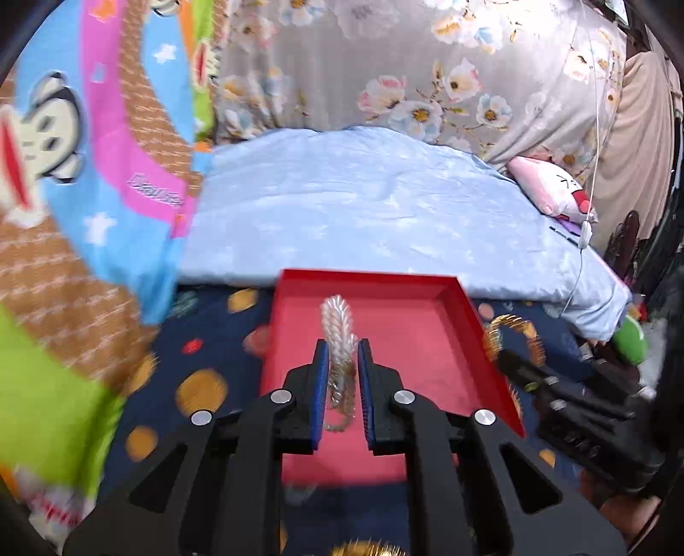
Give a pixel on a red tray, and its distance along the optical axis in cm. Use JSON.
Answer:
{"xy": [470, 319], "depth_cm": 30.2}

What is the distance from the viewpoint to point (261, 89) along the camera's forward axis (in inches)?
30.59

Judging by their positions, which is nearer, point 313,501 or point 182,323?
point 313,501

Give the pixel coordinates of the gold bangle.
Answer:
(516, 325)

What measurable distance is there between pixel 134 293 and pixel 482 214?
28.82 inches

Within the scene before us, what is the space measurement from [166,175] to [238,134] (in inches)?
25.18

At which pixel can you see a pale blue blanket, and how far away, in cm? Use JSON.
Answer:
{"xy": [364, 214], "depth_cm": 48.1}

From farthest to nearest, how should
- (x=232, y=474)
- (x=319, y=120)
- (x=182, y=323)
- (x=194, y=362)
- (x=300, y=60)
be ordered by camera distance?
(x=319, y=120), (x=300, y=60), (x=182, y=323), (x=194, y=362), (x=232, y=474)

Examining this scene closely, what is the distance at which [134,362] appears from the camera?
0.230 m

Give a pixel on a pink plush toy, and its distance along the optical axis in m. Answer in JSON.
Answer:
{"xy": [552, 188], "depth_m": 0.724}

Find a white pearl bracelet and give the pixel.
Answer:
(339, 325)

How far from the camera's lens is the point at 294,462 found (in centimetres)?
19.2

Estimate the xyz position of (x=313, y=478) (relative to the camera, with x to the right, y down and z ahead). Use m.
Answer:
(-0.025, 0.178, 0.182)

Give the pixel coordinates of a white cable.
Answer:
(586, 240)

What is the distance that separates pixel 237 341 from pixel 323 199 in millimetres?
331

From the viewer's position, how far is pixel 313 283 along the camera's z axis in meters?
0.334

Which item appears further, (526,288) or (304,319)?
(526,288)

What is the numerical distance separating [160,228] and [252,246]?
0.153 metres

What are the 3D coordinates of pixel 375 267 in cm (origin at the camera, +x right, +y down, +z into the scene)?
(4.7, -1.5, 37.1)

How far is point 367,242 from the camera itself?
415 mm

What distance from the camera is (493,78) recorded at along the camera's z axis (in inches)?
26.74

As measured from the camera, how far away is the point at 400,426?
0.216 feet

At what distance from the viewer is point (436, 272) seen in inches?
14.82
